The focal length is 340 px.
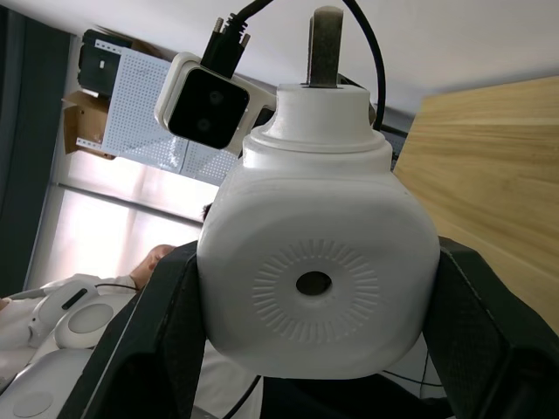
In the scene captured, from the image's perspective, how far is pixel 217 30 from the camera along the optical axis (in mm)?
200

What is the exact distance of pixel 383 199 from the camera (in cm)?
7.3

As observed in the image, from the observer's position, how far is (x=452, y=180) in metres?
0.463

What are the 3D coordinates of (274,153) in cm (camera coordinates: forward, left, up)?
(8.0, 0.1, 1.4)

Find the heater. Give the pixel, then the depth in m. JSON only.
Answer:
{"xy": [314, 280], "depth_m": 0.083}

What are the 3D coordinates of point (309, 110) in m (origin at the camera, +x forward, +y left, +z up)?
(0.077, -0.007, 0.023)

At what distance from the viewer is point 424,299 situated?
8.3 centimetres

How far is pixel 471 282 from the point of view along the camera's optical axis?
2.78 inches

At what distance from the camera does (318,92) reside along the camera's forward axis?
76 mm

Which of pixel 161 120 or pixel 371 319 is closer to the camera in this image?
pixel 371 319

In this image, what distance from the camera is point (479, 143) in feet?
1.405

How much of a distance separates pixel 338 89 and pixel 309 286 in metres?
0.047

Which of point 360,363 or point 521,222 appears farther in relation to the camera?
point 521,222

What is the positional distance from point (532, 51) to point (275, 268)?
39.7 centimetres

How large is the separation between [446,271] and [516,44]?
0.365m

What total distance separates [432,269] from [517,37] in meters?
0.350

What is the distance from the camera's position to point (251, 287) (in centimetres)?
8.0
